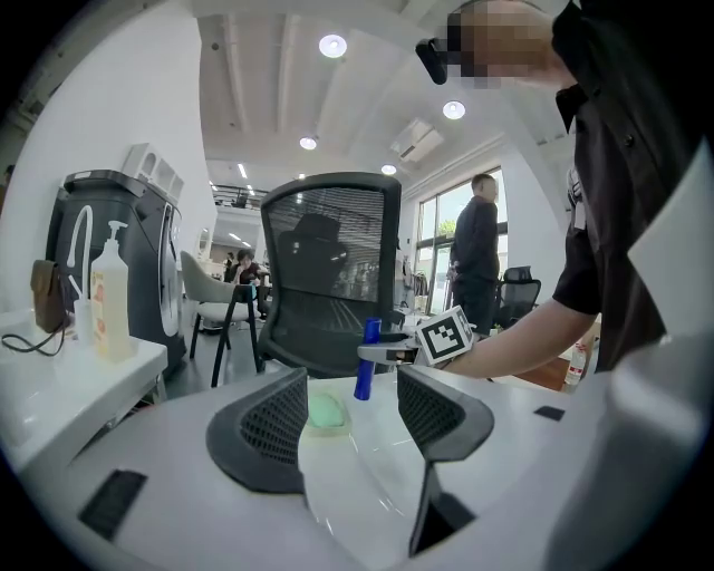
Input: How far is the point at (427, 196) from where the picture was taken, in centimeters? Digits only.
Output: 559.5
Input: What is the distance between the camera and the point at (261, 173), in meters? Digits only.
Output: 5.097
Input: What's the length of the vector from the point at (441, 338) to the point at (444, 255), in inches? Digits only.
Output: 219.7
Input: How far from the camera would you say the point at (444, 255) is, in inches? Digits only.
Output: 194.7
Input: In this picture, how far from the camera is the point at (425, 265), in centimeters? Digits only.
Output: 565.8
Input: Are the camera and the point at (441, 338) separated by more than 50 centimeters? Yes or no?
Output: no
